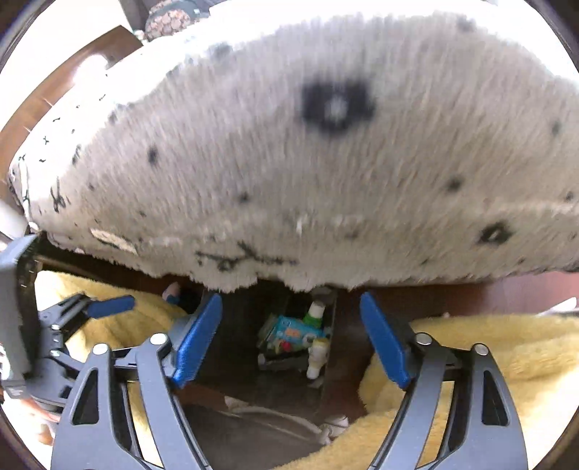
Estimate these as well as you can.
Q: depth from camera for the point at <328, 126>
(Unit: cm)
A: 7.8 cm
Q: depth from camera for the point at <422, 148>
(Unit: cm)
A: 7.3 cm
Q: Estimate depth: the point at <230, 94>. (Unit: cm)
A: 7.9 cm
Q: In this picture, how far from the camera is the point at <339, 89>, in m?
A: 0.068 m
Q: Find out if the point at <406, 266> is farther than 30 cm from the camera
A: No
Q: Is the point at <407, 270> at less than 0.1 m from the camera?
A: No
